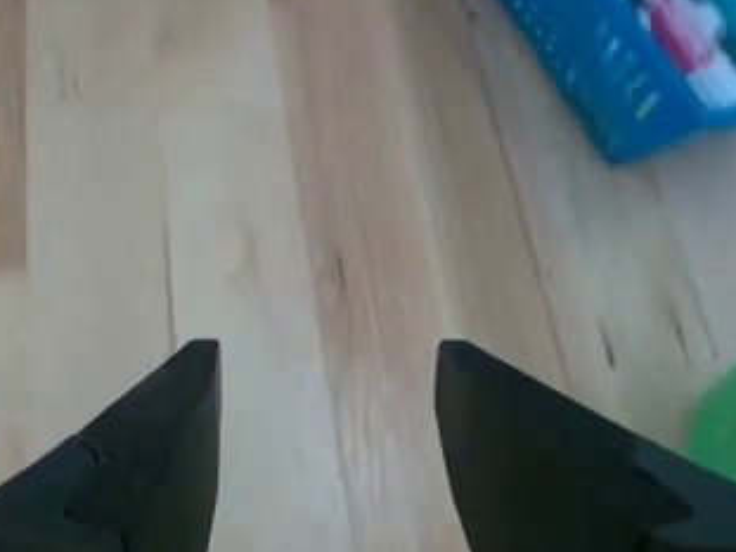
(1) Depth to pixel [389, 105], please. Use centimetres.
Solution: 27.4 centimetres
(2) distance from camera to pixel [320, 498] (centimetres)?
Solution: 22.3 centimetres
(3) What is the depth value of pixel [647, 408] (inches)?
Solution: 10.1 inches
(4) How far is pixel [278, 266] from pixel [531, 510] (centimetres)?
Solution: 17.1 centimetres
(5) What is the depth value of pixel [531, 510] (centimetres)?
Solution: 8.1 centimetres
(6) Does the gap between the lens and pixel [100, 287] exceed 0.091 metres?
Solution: yep
